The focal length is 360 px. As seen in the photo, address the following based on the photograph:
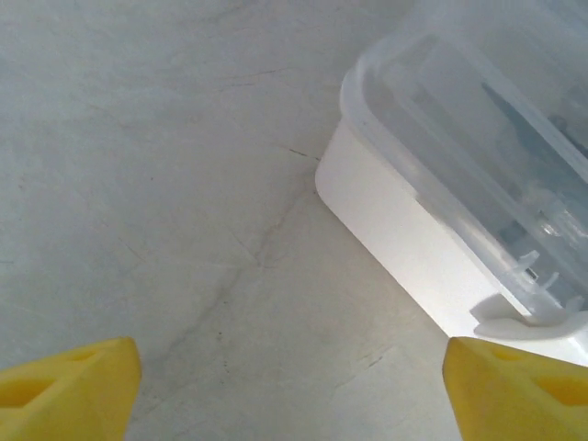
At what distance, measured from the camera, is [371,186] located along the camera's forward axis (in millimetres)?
147

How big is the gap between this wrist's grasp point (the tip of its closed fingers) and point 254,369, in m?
0.071

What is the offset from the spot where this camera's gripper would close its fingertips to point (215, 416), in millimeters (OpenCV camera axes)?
(-31, 44, 53)

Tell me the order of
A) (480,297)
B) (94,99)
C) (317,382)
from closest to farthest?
1. (480,297)
2. (317,382)
3. (94,99)

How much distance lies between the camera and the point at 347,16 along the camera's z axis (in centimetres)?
25.4

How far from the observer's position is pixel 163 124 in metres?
0.191

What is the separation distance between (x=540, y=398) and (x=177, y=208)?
15.4 centimetres

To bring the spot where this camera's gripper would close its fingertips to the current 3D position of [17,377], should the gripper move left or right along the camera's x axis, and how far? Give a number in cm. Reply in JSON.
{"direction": "left", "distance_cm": 5.4}

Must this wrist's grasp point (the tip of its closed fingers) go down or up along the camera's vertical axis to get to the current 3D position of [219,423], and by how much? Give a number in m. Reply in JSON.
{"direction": "down", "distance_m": 0.047}

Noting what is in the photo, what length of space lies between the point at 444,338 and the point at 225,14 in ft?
0.753

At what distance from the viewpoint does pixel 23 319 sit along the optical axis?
144 millimetres

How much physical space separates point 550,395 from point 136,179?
0.570 feet

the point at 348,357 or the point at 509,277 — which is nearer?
the point at 509,277

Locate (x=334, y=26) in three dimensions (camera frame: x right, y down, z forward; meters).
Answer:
(0.032, -0.135, 0.248)

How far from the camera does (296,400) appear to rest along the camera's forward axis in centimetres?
15.4

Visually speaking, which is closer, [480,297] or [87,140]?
[480,297]

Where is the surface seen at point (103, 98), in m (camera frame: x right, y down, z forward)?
(-0.098, -0.065, 0.189)

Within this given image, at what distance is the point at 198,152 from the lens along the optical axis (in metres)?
0.189

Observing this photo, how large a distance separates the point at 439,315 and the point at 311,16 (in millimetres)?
208

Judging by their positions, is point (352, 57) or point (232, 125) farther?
point (352, 57)

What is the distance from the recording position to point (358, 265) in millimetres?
184

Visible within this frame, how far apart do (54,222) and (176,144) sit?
0.223ft

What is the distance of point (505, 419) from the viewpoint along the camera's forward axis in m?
0.069

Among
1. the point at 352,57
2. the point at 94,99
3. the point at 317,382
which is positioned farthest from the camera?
the point at 352,57

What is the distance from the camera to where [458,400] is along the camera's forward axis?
3.41 inches

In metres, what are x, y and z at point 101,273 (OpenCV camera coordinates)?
(-0.082, 0.023, 0.157)

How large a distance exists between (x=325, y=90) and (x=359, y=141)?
0.106 metres
